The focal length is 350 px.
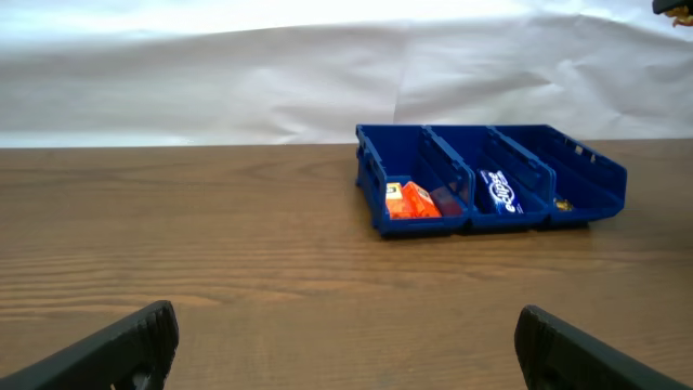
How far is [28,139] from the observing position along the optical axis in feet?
1.814

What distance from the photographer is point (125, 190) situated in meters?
0.467

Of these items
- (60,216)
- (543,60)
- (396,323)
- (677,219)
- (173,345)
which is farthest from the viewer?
(543,60)

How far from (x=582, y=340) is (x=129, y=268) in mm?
377

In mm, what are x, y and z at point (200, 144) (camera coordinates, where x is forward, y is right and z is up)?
(592, -233, 87)

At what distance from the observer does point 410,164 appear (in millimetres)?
519

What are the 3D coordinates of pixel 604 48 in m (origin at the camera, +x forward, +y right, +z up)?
(0.600, 0.459, 0.255)

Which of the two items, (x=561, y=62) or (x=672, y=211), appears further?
(x=561, y=62)

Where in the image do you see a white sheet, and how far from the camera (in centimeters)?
(271, 75), 54.3 centimeters

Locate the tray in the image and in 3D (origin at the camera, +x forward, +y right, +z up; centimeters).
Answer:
(498, 220), at (39.7, 18.1, -2.8)

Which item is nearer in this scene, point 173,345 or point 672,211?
point 173,345

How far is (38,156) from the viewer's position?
537mm

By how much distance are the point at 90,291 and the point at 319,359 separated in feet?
0.722

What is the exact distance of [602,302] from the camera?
0.335 metres

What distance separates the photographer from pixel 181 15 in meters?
0.490

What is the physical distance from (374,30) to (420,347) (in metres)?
0.444

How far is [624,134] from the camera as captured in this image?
2.332ft

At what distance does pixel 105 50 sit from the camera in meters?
0.501

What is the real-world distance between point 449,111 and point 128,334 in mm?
621
